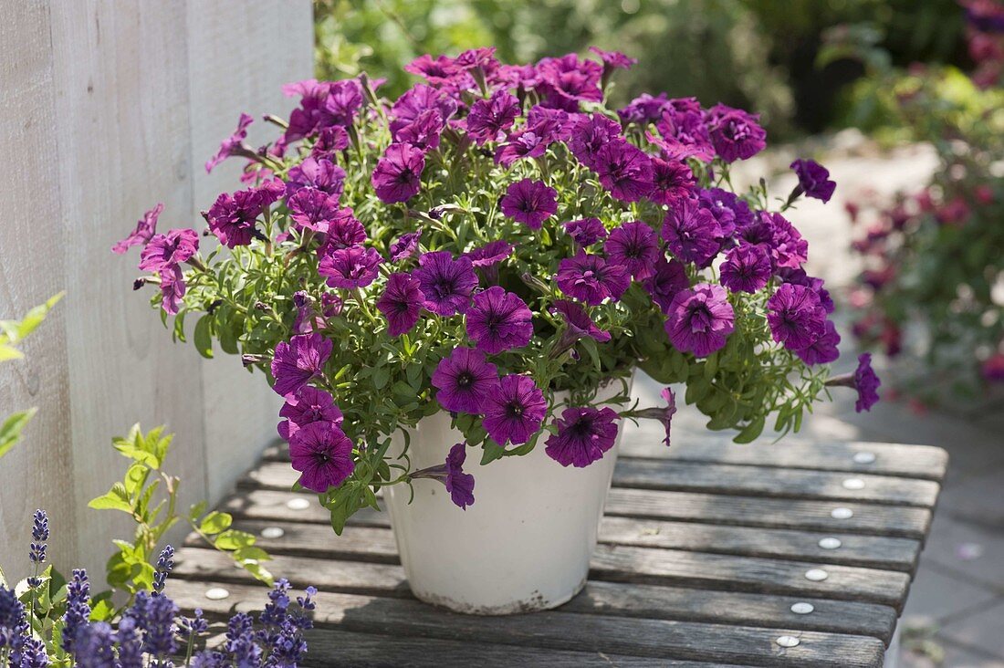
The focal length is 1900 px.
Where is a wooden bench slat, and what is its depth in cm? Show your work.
Pixel: (589, 598)
Edges: (177, 568), (894, 623)
Size in the image = sqrt((894 - 177)^2 + (623 - 568)^2) = 719 px
Actual size: about 57.1 cm
Depth = focal length * actual size / size in the image = 1900 * 57.1 / 719 = 150.9 cm
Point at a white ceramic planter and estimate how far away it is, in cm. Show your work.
Pixel: (499, 526)
Edges: (394, 534), (600, 517)
Size in the image = sqrt((600 - 394)^2 + (534 - 517)^2) = 207 px
Actual size: about 15.8 cm
Depth = focal length * actual size / size in the image = 1900 * 15.8 / 207 = 145.0 cm
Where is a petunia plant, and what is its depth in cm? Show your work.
Pixel: (495, 271)
Edges: (116, 247), (820, 283)
Size in the image = sqrt((820 - 116)^2 + (283 - 247)^2) = 705 px
Actual size: about 51.1 cm
Depth = focal length * actual size / size in the image = 1900 * 51.1 / 705 = 137.7 cm
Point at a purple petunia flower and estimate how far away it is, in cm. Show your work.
Pixel: (582, 436)
Edges: (549, 456), (618, 415)
Size in the image = sqrt((618 - 549)^2 + (456 - 415)^2) = 80 px
Actual size: about 5.6 cm
Depth = focal length * actual size / size in the image = 1900 * 5.6 / 80 = 133.0 cm
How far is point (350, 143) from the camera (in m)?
1.482
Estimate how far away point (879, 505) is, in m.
1.676
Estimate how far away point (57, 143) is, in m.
1.434
